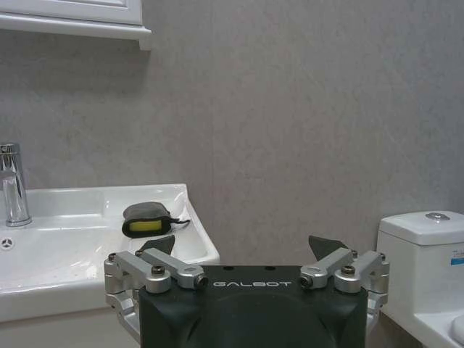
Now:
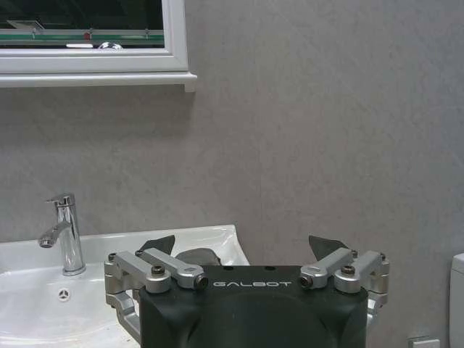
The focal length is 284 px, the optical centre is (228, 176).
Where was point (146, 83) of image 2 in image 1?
[99, 33]
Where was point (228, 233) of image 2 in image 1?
[179, 190]
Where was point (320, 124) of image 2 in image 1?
[271, 92]
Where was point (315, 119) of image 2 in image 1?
[266, 87]
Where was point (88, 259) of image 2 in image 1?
[34, 212]
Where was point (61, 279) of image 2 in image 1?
[4, 229]
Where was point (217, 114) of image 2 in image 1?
[172, 74]
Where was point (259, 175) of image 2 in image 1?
[211, 138]
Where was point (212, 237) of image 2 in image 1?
[163, 192]
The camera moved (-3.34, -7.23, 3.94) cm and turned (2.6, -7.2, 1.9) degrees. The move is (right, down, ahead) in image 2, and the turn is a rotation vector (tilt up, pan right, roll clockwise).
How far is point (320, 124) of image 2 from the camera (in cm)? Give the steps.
In image 1: (271, 92)
Lens distortion: small
With the camera's turn undone = (271, 92) rotated by (-2.6, 7.2, -1.9) degrees = (305, 102)
Parallax in y = 102 − 124 = -22 px
Pixels from centre = 102 − 176 = -74 px
Depth = (focal length × move down − pixels from centre × move ahead) ÷ parallax = (284 × (-7.23) − (-74) × 3.94) ÷ (-22) = (-2053.32 − (-291.56)) ÷ (-22) = -1761.76 ÷ (-22) = 80.1 cm
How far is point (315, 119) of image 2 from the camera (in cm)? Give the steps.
In image 1: (266, 87)
Lens distortion: small
With the camera's turn undone = (266, 87) rotated by (-2.6, 7.2, -1.9) degrees = (300, 97)
Parallax in y = 97 − 119 = -22 px
Pixels from centre = 97 − 176 = -79 px
Depth = (focal length × move down − pixels from centre × move ahead) ÷ parallax = (284 × (-7.23) − (-79) × 3.94) ÷ (-22) = (-2053.32 − (-311.26)) ÷ (-22) = -1742.06 ÷ (-22) = 79.2 cm
